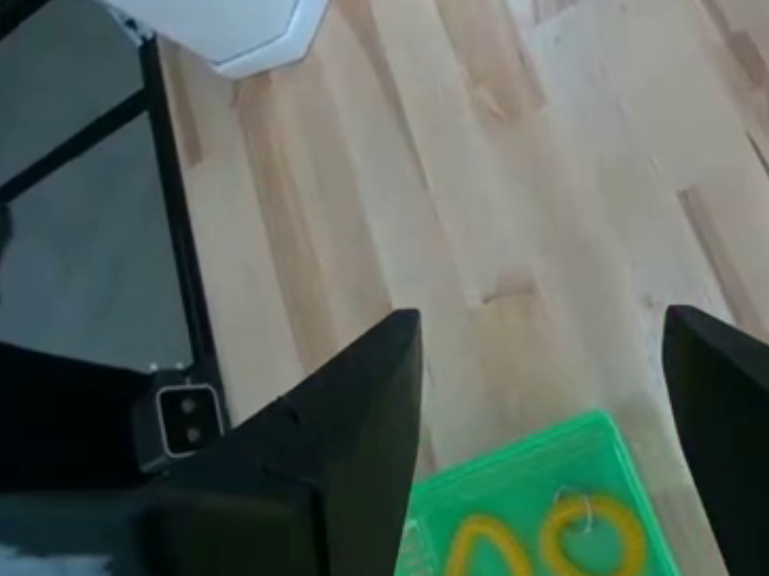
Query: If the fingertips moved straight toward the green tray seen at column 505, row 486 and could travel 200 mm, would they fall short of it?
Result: yes
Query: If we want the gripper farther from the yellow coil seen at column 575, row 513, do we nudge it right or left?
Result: left
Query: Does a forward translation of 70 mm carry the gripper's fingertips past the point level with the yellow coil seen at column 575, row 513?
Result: no
